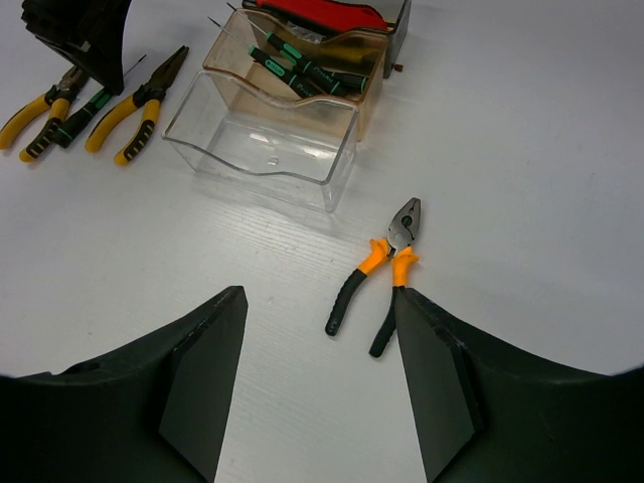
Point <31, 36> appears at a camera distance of 19.9 in.
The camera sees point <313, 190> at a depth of 14.4 in.
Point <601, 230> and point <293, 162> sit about 11.1 in from each other.
